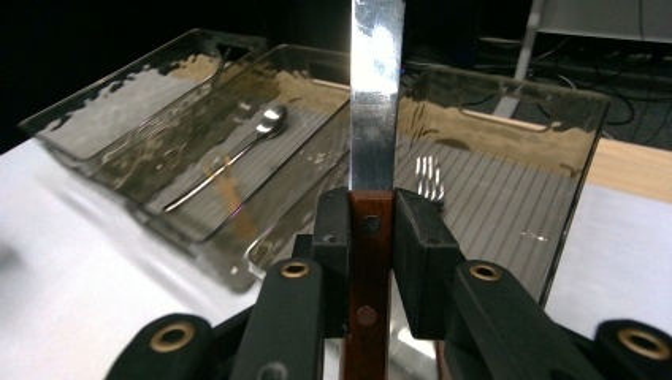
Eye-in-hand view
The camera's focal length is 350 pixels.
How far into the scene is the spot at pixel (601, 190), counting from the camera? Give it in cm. 29.2
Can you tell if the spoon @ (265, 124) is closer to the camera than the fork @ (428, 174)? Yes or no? no
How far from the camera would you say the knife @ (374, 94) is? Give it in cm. 8.2
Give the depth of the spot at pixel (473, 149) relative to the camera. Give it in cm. 35.1
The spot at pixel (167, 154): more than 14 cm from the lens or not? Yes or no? yes
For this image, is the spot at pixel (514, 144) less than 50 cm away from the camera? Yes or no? yes
